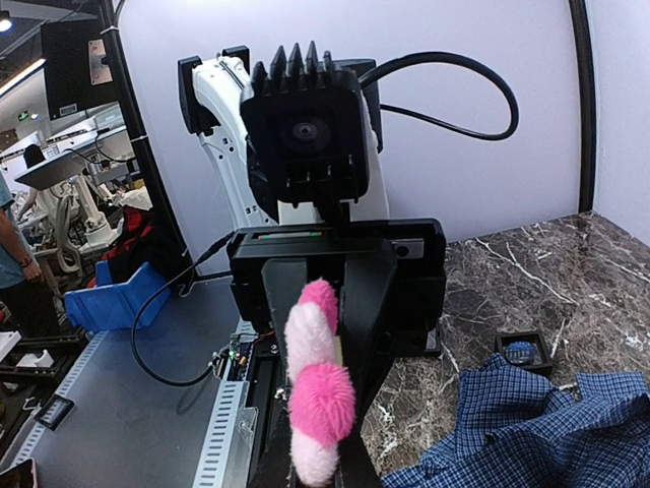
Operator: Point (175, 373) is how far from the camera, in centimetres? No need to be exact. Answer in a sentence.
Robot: The z-distance from the camera to point (175, 373) is 52 centimetres.
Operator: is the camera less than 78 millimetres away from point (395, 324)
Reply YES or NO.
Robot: NO.
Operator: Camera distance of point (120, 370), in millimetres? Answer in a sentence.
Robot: From where the picture was taken, point (120, 370) is about 543 millimetres away.
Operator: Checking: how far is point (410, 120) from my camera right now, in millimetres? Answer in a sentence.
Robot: From the viewpoint of this photo, point (410, 120) is 649 millimetres away.
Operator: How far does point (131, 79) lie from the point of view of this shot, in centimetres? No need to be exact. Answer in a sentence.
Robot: The distance from the camera to point (131, 79) is 61 centimetres.
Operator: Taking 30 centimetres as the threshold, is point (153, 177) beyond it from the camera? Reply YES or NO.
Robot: YES.
